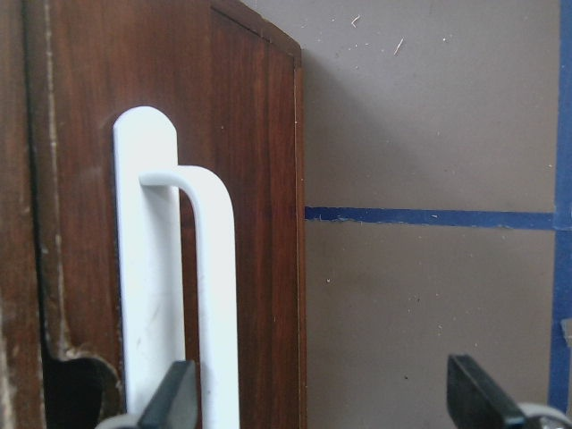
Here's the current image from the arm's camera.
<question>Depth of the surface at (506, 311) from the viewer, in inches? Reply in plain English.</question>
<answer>From the lens, the surface at (506, 311) is about 10in away.</answer>
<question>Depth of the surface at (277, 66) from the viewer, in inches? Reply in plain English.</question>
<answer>From the lens, the surface at (277, 66) is about 10in away.</answer>
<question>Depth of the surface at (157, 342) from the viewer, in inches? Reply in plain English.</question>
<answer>From the lens, the surface at (157, 342) is about 6in away.</answer>
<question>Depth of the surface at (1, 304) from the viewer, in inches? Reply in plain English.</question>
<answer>From the lens, the surface at (1, 304) is about 5in away.</answer>
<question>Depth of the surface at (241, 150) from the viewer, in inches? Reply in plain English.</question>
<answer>From the lens, the surface at (241, 150) is about 9in away.</answer>
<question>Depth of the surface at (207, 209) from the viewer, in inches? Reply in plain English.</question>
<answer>From the lens, the surface at (207, 209) is about 5in away.</answer>
